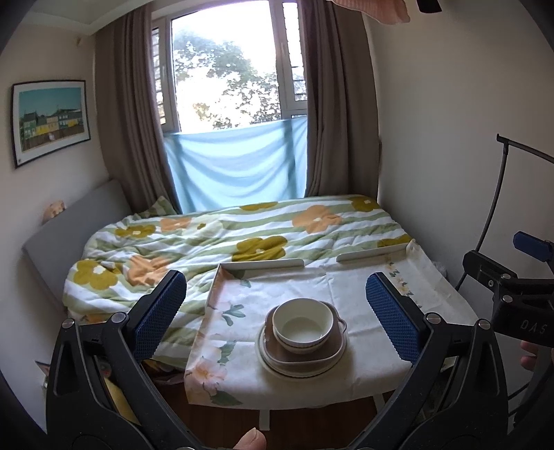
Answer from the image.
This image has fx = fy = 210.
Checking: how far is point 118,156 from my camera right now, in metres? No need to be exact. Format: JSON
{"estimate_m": 1.3}
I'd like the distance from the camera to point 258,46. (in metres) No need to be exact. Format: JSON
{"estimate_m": 1.3}
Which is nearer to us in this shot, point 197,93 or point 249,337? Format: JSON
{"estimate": "point 249,337"}
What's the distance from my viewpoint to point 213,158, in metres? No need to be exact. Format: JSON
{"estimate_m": 1.6}
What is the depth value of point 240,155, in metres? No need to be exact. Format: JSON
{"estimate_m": 1.6}
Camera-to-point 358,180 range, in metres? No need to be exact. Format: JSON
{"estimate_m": 1.6}
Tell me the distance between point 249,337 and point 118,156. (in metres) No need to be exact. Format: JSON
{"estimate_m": 1.7}
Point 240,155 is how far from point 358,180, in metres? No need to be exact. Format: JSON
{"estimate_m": 1.0}
